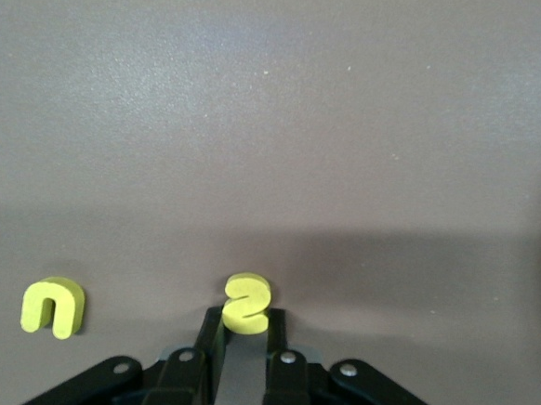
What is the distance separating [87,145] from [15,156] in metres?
0.034

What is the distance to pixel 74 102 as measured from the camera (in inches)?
6.11

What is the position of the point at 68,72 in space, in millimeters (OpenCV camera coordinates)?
(-87, -56, 154)

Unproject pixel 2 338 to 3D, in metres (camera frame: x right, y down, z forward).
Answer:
(-0.125, 0.063, 0.166)

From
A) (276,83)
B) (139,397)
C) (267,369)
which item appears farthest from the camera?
(276,83)

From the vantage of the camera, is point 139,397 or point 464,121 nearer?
point 139,397

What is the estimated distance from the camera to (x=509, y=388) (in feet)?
0.510

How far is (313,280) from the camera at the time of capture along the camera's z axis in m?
0.156

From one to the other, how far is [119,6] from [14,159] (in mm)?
81

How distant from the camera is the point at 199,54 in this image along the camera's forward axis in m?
0.151

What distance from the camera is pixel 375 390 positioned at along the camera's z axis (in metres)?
0.100

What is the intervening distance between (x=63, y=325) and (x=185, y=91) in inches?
4.49

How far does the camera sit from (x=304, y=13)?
147mm

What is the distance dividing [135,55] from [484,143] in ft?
0.496

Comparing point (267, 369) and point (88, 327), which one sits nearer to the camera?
point (267, 369)

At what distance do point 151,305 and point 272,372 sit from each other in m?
0.074

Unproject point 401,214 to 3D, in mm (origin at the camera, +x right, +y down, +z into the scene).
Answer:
(55, 5, 152)

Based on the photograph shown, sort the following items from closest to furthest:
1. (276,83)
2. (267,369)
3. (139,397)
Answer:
(139,397)
(267,369)
(276,83)

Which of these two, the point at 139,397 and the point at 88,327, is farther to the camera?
the point at 88,327

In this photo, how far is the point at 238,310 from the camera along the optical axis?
150 millimetres

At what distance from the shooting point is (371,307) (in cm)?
15.6

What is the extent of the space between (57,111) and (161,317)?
0.102 meters

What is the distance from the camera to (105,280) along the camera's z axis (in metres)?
0.161
